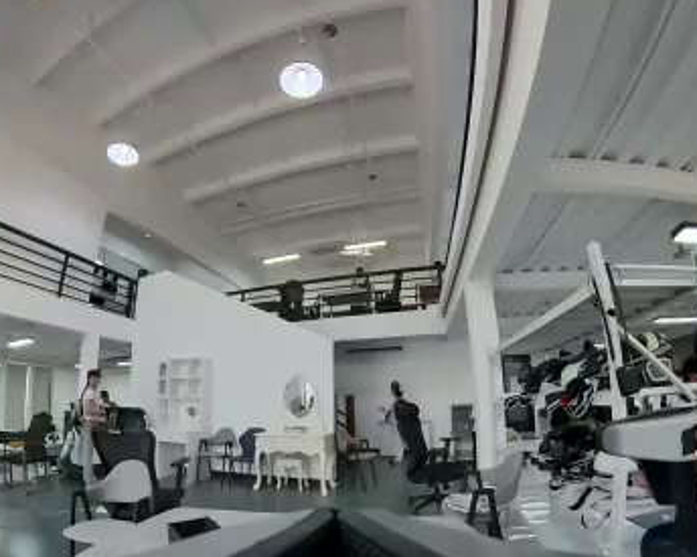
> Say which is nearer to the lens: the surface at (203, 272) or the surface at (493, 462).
the surface at (493, 462)
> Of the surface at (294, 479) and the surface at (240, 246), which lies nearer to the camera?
the surface at (294, 479)
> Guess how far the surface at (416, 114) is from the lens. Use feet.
19.2 ft
